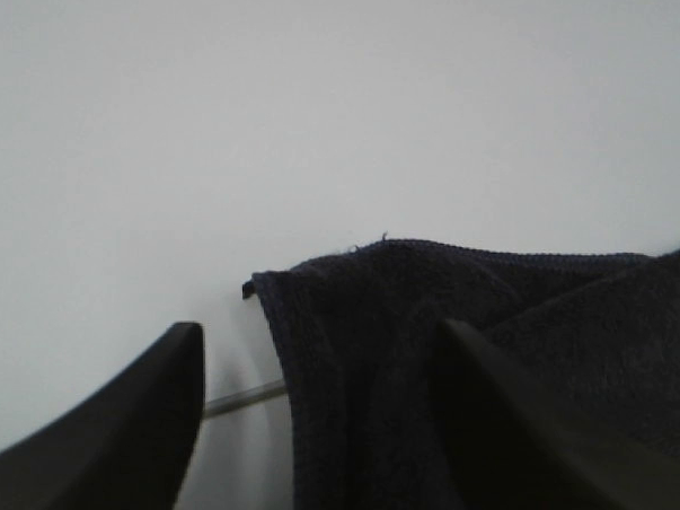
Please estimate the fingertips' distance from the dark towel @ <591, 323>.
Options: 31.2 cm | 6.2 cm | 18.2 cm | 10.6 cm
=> 10.6 cm
